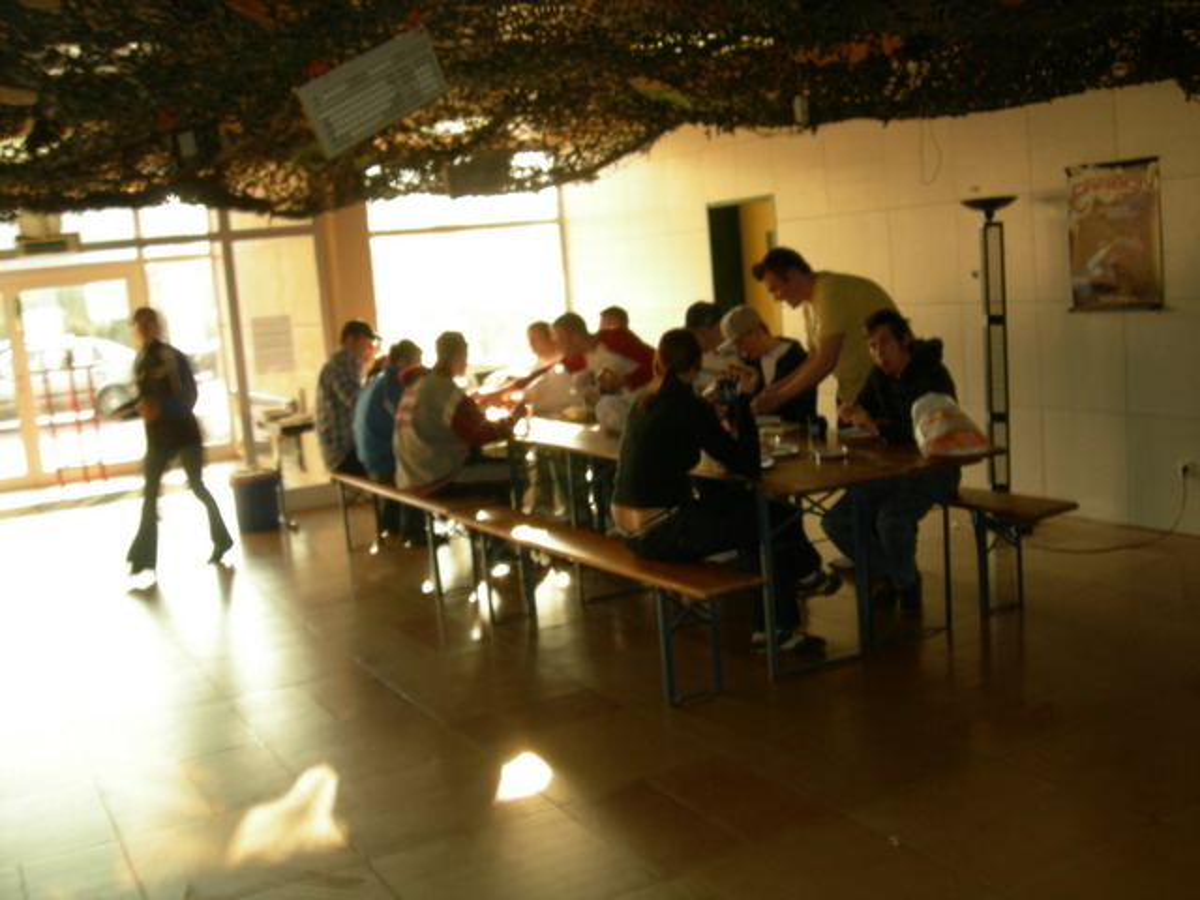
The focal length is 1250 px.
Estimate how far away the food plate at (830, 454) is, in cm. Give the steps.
Opposite edges: (812, 455), (849, 451)
True size: about 15.1 cm
Size in the image = sqrt((849 - 812)^2 + (455 - 451)^2) = 37 px
Distance = focal length * true size / size in the image = 1250 * 15.1 / 37 = 510.1 cm
